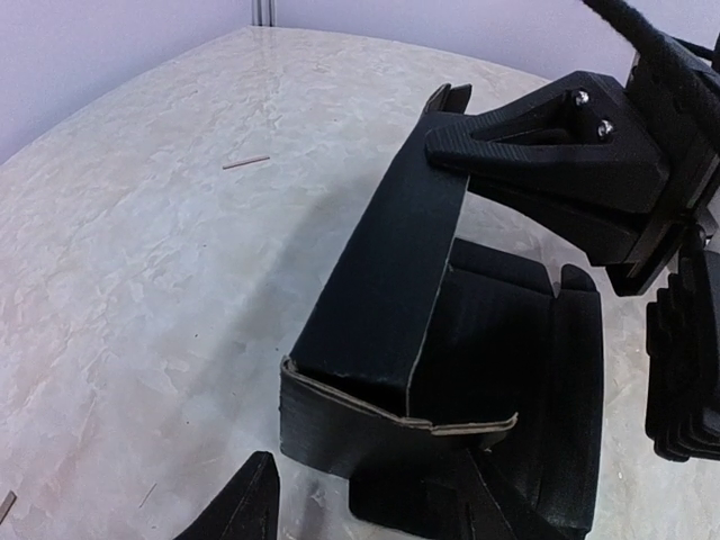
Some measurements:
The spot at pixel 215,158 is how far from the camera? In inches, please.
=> ~11.0 inches
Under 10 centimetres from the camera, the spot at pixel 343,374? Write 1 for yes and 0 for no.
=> 1
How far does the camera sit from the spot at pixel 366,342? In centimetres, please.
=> ~8.5 centimetres
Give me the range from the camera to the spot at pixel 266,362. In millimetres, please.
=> ~170 millimetres
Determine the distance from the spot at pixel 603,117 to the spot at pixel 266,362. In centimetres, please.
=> ~16.7 centimetres
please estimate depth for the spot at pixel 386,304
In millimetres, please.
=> ~91 millimetres
